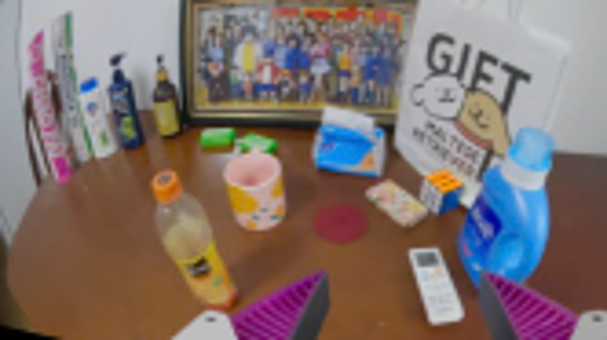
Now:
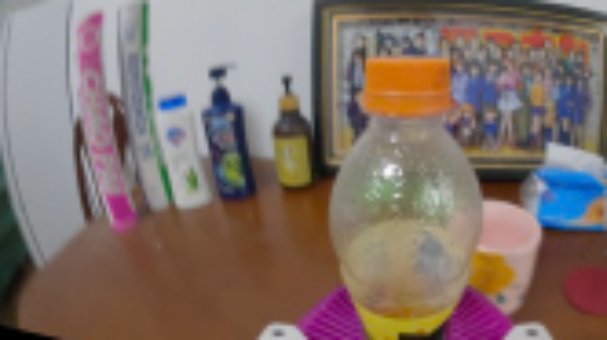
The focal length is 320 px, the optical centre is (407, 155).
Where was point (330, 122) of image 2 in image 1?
[192, 84]
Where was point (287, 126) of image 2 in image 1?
[161, 92]
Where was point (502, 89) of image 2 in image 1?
[314, 57]
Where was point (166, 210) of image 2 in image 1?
[89, 161]
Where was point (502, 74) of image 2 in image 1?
[315, 45]
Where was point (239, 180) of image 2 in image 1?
[133, 134]
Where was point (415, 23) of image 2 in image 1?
[252, 6]
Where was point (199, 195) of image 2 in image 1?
[109, 147]
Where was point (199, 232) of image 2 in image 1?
[109, 175]
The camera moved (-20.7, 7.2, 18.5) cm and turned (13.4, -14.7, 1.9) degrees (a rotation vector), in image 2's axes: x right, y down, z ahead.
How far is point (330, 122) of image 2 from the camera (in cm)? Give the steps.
Match in image 1: (192, 84)
Lens distortion: too large to triangulate
Estimated depth ≈ 60.6 cm
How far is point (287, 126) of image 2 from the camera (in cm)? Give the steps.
Match in image 1: (161, 92)
Lens distortion: too large to triangulate
Estimated depth ≈ 52.9 cm
